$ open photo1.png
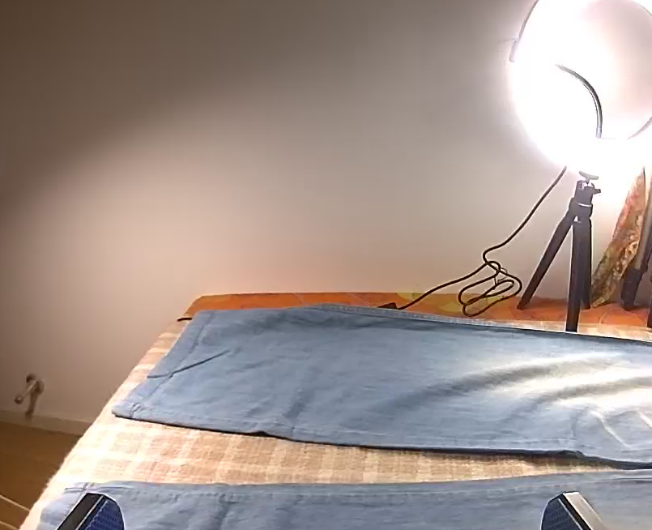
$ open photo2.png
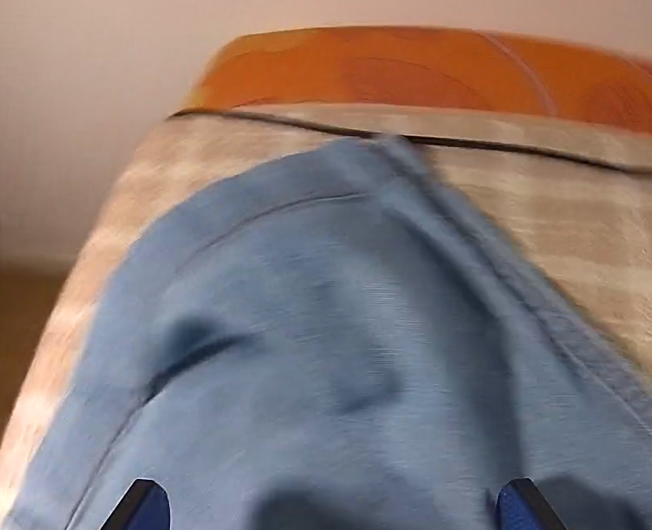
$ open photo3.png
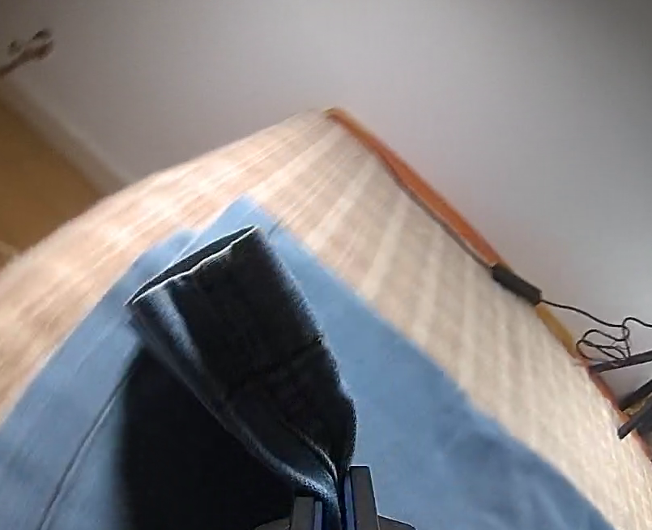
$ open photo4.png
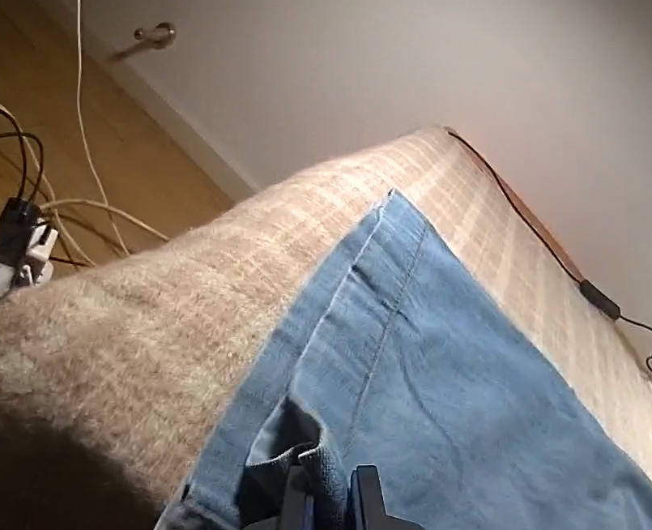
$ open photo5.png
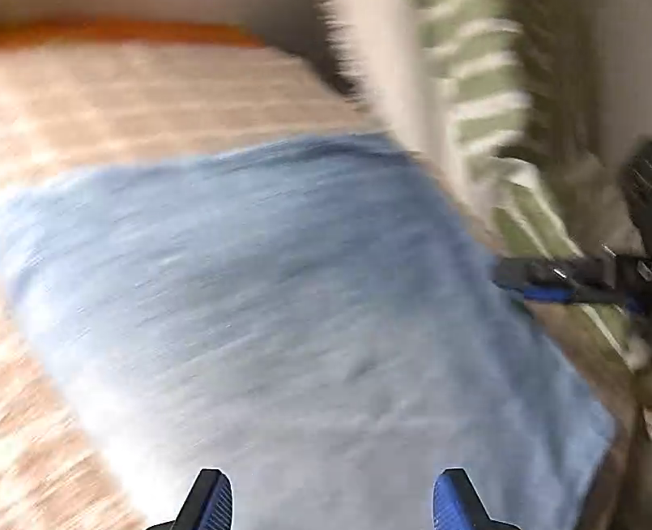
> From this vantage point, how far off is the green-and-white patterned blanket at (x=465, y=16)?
roughly 19.0 inches
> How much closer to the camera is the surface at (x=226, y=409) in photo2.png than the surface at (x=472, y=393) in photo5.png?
3.1 inches
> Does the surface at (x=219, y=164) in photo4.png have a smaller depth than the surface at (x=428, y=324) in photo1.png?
no
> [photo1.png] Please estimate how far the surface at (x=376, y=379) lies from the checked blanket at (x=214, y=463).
roughly 7.9 inches
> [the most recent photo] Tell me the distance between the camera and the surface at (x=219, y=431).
roughly 6.7 inches
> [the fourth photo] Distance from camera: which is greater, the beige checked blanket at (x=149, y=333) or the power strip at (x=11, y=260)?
the power strip
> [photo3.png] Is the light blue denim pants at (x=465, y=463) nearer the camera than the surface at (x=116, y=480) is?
no
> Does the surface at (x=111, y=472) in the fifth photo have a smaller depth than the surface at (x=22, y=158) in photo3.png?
yes
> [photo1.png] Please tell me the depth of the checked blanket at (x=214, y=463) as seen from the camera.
roughly 16.8 inches
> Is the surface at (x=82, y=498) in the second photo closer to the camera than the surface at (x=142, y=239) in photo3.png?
yes
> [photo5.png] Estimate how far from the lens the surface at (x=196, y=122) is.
roughly 13.7 inches
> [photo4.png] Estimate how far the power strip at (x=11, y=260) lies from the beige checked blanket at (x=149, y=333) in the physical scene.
roughly 14.1 inches
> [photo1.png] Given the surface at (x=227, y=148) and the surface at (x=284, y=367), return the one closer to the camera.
the surface at (x=284, y=367)
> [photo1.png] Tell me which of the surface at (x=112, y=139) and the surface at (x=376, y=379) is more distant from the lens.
the surface at (x=112, y=139)
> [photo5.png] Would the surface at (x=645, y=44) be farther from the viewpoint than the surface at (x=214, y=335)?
yes
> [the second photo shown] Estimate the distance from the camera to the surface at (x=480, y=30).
roughly 10.0 inches
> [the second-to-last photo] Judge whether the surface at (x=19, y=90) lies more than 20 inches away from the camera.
yes
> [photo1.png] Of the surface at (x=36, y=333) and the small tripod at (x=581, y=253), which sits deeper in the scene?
the surface at (x=36, y=333)
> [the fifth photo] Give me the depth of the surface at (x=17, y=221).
roughly 8.3 inches
